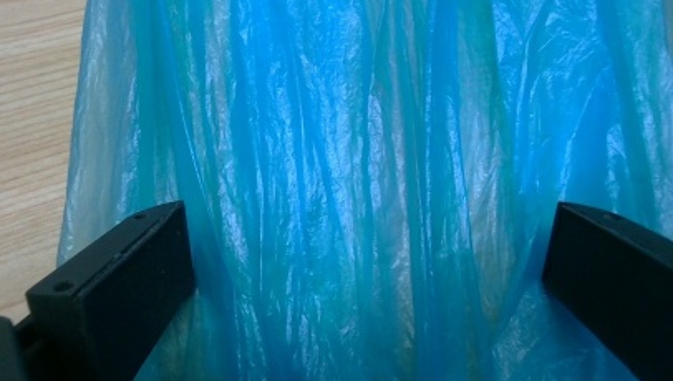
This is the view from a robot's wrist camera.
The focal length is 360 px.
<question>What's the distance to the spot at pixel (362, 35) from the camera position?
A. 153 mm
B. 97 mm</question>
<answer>B.</answer>
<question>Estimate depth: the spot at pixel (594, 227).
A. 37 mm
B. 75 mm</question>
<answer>B.</answer>
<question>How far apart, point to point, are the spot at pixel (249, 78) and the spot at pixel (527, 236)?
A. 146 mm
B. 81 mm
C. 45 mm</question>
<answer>B.</answer>
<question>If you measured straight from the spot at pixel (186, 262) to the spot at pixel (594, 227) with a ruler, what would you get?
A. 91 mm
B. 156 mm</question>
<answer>A.</answer>
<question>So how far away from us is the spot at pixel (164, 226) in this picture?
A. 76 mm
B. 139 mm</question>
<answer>A.</answer>
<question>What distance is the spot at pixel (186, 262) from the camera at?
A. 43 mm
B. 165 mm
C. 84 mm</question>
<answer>C.</answer>
